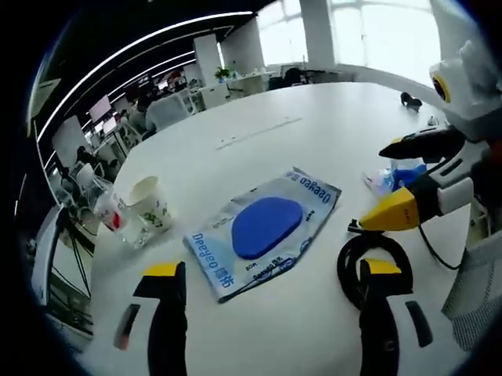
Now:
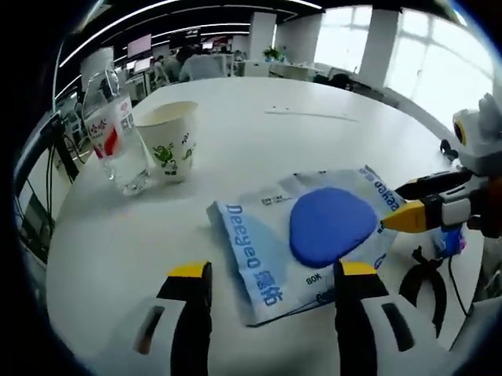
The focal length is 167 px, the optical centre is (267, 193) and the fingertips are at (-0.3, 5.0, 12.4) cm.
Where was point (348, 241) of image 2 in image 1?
[277, 234]
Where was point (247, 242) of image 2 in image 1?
[208, 253]
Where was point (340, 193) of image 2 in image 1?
[269, 200]
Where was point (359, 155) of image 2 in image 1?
[303, 152]
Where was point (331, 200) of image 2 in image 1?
[262, 208]
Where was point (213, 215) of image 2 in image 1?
[186, 244]
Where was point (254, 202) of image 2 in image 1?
[208, 228]
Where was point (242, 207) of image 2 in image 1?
[202, 234]
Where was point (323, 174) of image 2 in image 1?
[254, 191]
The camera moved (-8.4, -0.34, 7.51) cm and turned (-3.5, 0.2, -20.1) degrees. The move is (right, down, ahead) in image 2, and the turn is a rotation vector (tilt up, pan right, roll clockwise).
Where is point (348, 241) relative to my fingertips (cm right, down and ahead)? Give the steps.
Match in image 1: (277, 234)
Lens distortion: too large to triangulate
Depth ≈ 13.8 cm
Right of the camera ≈ 7.6 cm
Down from the camera ≈ 4.5 cm
From the fingertips = (right, down, depth) − fingertips = (7.6, 4.5, 13.8) − (-0.3, 5.0, 12.4) = (7.9, -0.5, 1.4) cm
Between the fingers? no
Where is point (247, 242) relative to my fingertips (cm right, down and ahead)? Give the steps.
Match in image 1: (208, 253)
Lens distortion: too large to triangulate
Depth ≈ 12.9 cm
Right of the camera = (x − centre x) × depth ÷ focal length = (247 − 267) × 12.9 ÷ 167 = -1.5 cm
Down from the camera = (y − centre y) × depth ÷ focal length = (242 − 193) × 12.9 ÷ 167 = 3.8 cm
From the fingertips = (right, down, depth) − fingertips = (-1.5, 3.8, 12.9) − (-0.3, 5.0, 12.4) = (-1.2, -1.2, 0.5) cm
Between the fingers? maybe
